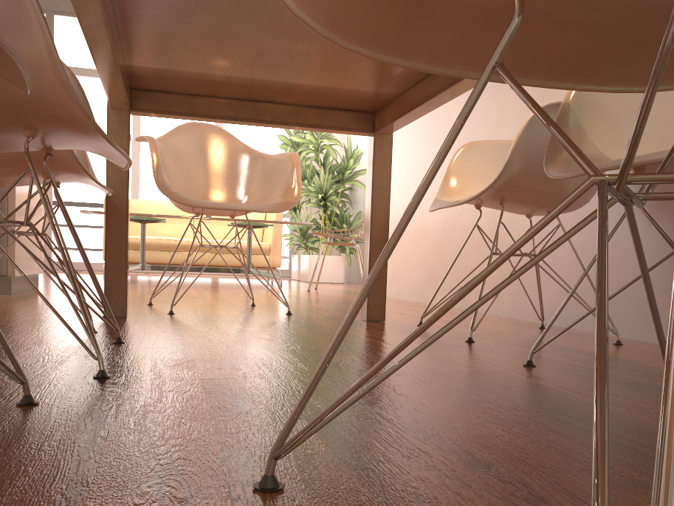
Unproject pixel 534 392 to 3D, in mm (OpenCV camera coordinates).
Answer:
(350, 247, 1137)

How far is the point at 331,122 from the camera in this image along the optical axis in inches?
96.4

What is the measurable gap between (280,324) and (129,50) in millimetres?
961

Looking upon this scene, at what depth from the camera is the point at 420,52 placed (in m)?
0.64

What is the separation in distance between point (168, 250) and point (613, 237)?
16.6ft

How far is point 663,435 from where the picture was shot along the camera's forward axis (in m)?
0.20

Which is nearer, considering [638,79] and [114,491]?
[114,491]

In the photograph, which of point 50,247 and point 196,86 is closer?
point 50,247

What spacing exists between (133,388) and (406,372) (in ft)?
1.77

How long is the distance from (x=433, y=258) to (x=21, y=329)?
8.27ft

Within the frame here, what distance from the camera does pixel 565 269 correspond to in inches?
101

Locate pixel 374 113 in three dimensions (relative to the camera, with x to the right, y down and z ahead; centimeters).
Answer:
(14, -52, 250)

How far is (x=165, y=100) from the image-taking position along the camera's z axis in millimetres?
2302

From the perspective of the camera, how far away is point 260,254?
6820 mm

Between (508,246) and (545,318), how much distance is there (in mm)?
454

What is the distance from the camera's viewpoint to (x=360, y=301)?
55cm

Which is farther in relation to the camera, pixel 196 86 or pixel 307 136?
pixel 307 136

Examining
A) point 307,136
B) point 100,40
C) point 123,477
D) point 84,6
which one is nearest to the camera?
point 123,477

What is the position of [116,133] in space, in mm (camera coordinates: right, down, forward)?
(-752, -405, 2258)

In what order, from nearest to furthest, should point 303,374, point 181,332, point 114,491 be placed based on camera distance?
point 114,491
point 303,374
point 181,332

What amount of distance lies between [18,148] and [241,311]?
1.49 m

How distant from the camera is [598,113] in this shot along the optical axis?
1.55 m

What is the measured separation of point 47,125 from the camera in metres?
1.20
